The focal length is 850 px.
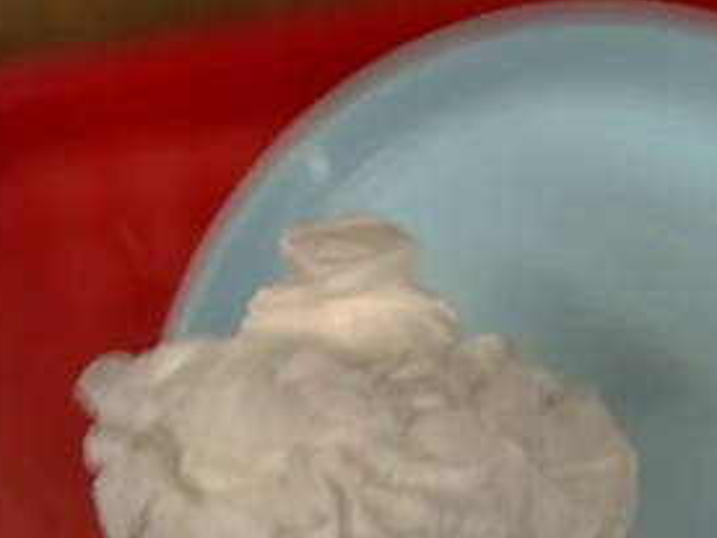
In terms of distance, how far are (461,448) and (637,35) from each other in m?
0.11

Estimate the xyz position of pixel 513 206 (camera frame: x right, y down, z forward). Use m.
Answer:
(0.031, -0.012, 0.165)

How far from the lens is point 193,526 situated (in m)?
0.09

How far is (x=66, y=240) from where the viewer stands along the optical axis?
0.530ft

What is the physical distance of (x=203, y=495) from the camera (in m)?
0.09

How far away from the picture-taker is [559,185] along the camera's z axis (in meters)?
0.17

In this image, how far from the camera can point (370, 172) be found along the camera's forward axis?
164 millimetres

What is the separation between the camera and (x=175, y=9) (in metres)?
0.17

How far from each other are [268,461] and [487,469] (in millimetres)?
24

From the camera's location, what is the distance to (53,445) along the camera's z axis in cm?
15.3

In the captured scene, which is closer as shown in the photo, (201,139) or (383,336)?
(383,336)

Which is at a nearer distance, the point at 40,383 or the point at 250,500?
the point at 250,500

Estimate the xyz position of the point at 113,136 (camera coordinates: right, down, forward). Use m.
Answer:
(-0.046, -0.024, 0.166)

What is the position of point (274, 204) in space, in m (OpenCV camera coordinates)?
(-0.015, -0.011, 0.157)

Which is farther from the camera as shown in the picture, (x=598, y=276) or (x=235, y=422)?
(x=598, y=276)

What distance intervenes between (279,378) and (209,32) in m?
0.09

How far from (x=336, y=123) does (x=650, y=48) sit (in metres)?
0.06

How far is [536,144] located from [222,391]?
9.4cm

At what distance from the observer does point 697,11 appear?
17.6cm

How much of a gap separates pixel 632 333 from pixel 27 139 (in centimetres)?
12.0

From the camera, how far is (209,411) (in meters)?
0.10
